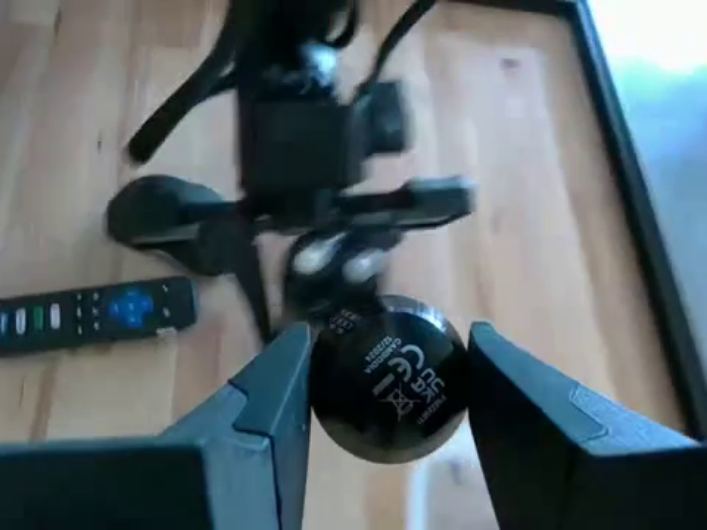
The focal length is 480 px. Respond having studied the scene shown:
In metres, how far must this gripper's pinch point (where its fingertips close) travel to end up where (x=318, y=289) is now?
0.127

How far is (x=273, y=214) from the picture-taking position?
23.1 centimetres

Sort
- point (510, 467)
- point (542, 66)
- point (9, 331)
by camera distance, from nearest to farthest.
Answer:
1. point (510, 467)
2. point (9, 331)
3. point (542, 66)

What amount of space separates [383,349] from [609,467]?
0.148ft

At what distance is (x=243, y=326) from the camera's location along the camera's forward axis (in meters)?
0.360

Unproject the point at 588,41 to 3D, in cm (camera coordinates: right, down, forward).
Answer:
(27.1, -25.7, 54.5)

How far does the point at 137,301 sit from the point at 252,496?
0.319 metres

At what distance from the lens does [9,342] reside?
0.313 meters

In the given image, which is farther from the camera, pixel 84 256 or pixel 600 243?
pixel 600 243

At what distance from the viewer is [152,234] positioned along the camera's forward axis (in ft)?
0.802

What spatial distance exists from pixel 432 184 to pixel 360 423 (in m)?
0.182

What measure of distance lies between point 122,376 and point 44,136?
0.729 feet

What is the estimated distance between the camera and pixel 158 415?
324 millimetres

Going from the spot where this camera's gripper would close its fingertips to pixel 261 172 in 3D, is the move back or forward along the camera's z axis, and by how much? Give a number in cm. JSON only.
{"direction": "forward", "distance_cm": 10.1}

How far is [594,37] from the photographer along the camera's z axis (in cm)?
54.9

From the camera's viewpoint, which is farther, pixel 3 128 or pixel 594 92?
pixel 594 92

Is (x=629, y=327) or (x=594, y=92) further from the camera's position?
(x=594, y=92)

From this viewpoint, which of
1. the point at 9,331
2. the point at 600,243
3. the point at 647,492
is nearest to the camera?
the point at 647,492

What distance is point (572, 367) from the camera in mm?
397

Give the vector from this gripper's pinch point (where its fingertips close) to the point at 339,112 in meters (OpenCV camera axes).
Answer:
(-0.016, -0.084, 0.095)

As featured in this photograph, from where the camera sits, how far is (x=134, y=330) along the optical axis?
33.1 cm

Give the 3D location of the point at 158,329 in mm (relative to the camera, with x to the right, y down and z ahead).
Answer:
(-138, 45, 333)

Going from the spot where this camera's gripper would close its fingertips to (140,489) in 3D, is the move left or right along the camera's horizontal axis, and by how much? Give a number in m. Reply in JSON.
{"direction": "left", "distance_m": 0.026}

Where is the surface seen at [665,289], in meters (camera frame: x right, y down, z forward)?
(0.286, 0.022, 0.434)

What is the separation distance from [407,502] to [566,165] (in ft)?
1.172

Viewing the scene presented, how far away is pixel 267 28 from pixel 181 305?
0.206 meters

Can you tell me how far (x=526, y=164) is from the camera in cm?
47.6
